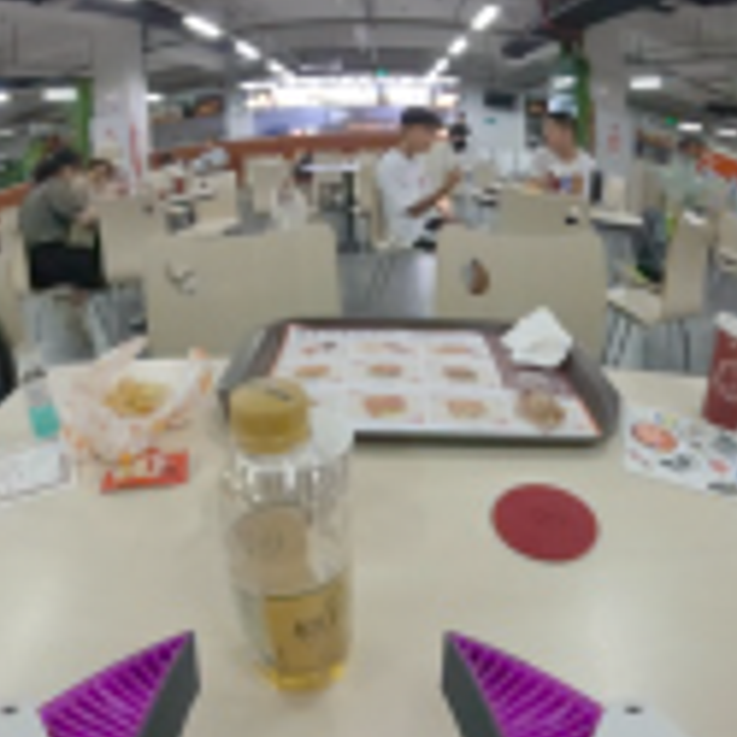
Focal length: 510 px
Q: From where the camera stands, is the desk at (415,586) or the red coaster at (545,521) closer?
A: The desk
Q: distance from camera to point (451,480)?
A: 17.0 in
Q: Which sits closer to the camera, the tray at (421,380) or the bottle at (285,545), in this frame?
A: The bottle
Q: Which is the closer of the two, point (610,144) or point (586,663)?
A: Point (586,663)
